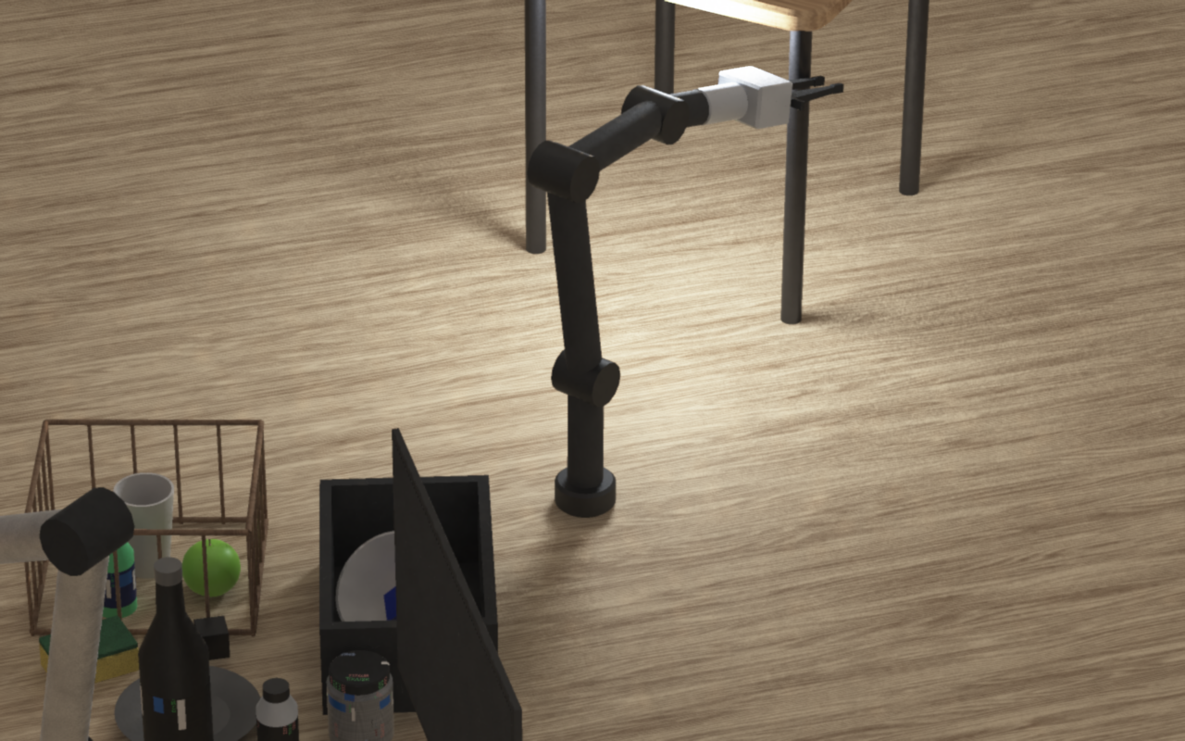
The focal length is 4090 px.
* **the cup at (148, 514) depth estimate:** 15.8 feet
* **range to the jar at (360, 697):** 14.9 feet
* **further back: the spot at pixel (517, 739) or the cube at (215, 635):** the cube at (215, 635)
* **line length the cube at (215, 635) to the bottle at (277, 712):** 0.7 feet
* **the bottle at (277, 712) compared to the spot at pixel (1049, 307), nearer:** the bottle at (277, 712)
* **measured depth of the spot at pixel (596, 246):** 18.1 feet
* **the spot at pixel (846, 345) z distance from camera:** 17.4 feet
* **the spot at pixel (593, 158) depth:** 15.4 feet
